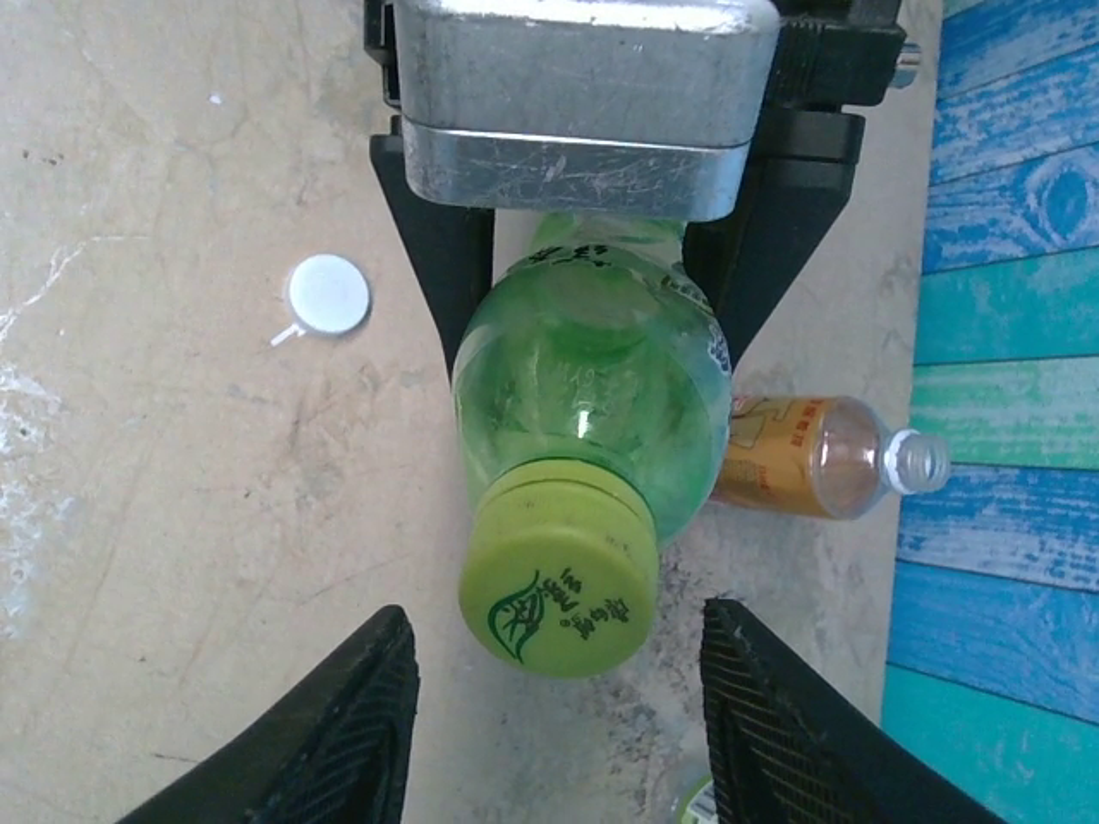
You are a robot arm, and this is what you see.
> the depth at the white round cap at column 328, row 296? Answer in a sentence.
It's 33.2 centimetres away.
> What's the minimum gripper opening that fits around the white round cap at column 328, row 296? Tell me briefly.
Probably around 4.0 centimetres.
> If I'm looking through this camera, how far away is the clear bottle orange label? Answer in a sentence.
That's 35.2 centimetres.
